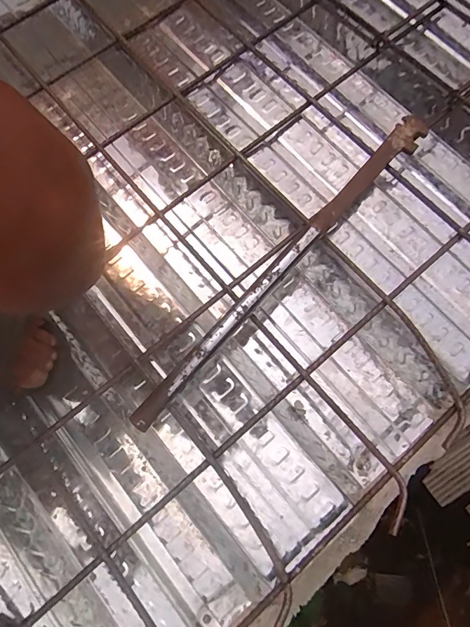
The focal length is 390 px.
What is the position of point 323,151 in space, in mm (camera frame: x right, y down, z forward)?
(133, -246, 595)

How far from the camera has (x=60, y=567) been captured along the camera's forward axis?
472 mm

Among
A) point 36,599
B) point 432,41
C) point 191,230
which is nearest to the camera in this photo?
point 36,599

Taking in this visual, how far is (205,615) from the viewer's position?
0.47 meters

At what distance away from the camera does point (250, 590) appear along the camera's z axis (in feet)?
1.57

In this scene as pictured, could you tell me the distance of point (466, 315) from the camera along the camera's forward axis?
532mm

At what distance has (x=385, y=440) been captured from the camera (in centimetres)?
53.2

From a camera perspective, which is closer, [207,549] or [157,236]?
[207,549]

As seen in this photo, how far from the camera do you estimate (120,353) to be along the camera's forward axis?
50.4 centimetres

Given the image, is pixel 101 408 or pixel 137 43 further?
pixel 137 43

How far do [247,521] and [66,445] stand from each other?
0.26 metres

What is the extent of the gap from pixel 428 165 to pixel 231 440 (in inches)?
22.32

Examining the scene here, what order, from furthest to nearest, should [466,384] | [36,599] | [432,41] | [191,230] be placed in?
[432,41] > [191,230] > [466,384] > [36,599]

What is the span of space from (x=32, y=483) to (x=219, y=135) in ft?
1.81

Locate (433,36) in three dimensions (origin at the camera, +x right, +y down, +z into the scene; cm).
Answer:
(34.3, -48.0, 68.0)

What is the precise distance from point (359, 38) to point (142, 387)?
66.9 centimetres

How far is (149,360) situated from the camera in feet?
1.70

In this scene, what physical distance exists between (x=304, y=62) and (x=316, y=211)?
0.33 m

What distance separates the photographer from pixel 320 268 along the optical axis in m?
0.57

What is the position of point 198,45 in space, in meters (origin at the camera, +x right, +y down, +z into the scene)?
(-0.063, -0.455, 0.669)

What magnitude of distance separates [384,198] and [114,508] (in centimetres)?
56.5

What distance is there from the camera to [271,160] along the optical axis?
59.9 cm
